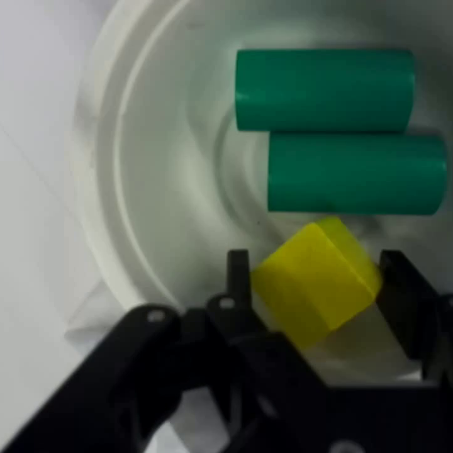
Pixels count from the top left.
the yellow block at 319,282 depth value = 14.9 cm
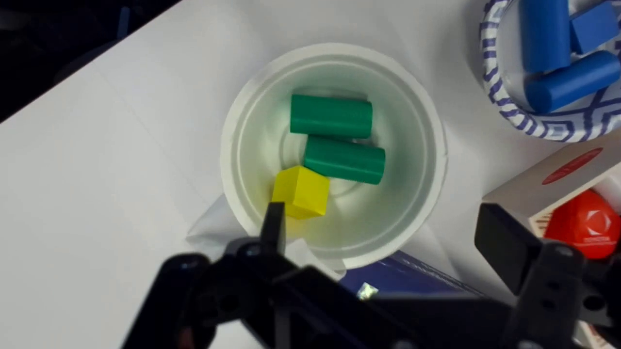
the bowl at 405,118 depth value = 26.6 cm
